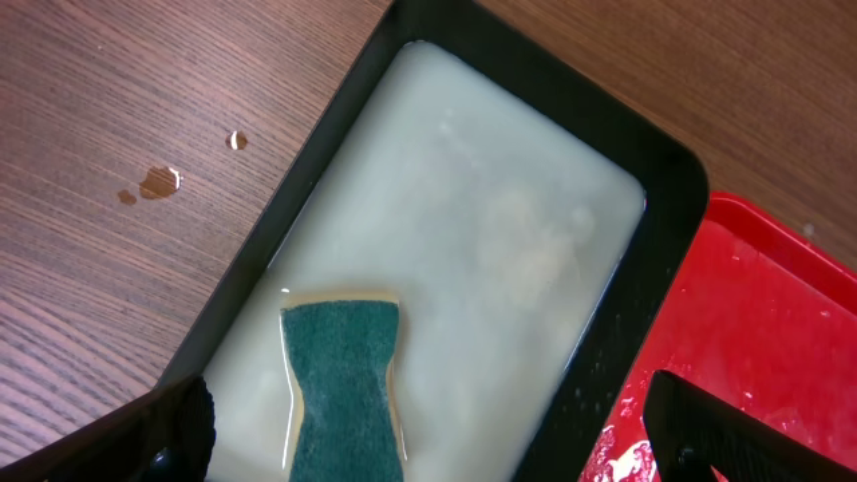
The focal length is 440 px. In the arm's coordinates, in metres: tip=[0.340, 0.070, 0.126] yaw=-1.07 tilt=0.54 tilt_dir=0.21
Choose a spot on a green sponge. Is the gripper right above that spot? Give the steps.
Green sponge: at (340, 332)
Where the gripper would land: (387, 329)
Gap right in the image ~ -0.021 m
Gap up in the image ~ -0.001 m
Image right, in the arm's axes = (cos(yaw), sin(yaw)) = (cos(-1.07), sin(-1.07)) = (0.480, -0.877)
Image up, in the arm's axes = (-sin(yaw), cos(yaw)) = (0.877, 0.480)
Move = gap right * image right + gap up * image up = -0.021 * (0.480, -0.877) + (-0.001) * (0.877, 0.480) = (-0.011, 0.018) m
Target = tip + move = (0.340, 0.070) + (-0.011, 0.018) = (0.329, 0.088) m
Length of the move = sqrt((-0.011)**2 + 0.018**2) = 0.021 m
Lined up (within 0.02 m)? 0.021 >= 0.02, so no
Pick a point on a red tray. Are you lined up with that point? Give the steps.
Red tray: at (754, 332)
Where the gripper would land: (387, 329)
Gap right in the image ~ 0.232 m
Gap up in the image ~ -0.010 m
Image right, in the arm's axes = (cos(yaw), sin(yaw)) = (cos(-1.07), sin(-1.07)) = (0.480, -0.877)
Image up, in the arm's axes = (-sin(yaw), cos(yaw)) = (0.877, 0.480)
Move = gap right * image right + gap up * image up = 0.232 * (0.480, -0.877) + (-0.010) * (0.877, 0.480) = (0.103, -0.208) m
Target = tip + move = (0.340, 0.070) + (0.103, -0.208) = (0.443, -0.138) m
Length of the move = sqrt(0.103**2 + (-0.208)**2) = 0.232 m
Lined up (within 0.02 m)? 0.232 >= 0.02, so no
